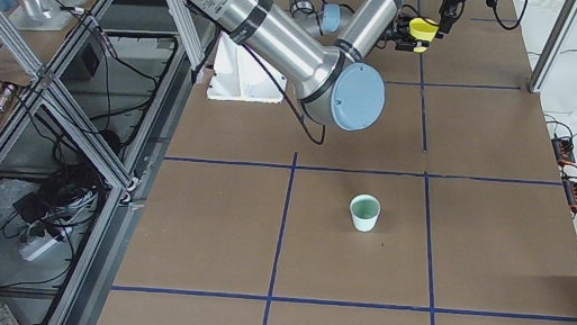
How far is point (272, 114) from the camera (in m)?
1.377
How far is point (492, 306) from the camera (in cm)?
101.1
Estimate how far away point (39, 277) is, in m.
1.800
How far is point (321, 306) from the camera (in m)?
1.010
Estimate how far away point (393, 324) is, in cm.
98.5
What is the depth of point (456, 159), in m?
1.273
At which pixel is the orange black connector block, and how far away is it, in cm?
(574, 180), 129.5 cm
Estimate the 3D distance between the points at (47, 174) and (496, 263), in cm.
214.8
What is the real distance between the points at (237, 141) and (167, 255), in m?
0.412
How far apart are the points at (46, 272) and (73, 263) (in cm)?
10.8
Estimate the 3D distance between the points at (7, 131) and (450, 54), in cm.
157.1
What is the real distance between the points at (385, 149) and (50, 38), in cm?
142.1
